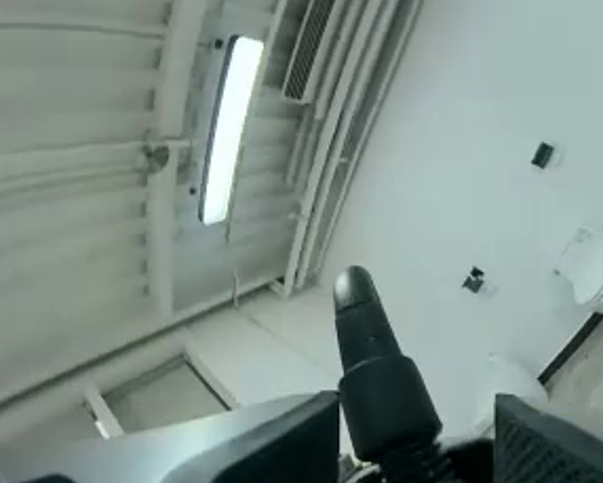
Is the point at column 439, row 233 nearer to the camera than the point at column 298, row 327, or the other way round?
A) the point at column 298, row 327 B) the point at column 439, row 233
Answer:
B
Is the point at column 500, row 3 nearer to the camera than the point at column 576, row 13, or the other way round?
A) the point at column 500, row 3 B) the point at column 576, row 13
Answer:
B
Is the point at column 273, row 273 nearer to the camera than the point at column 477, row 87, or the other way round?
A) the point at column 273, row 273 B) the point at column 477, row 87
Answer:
B
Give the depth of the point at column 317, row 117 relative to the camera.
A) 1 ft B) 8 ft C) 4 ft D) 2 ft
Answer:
B
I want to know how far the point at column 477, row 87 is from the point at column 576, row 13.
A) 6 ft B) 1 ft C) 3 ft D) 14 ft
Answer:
C
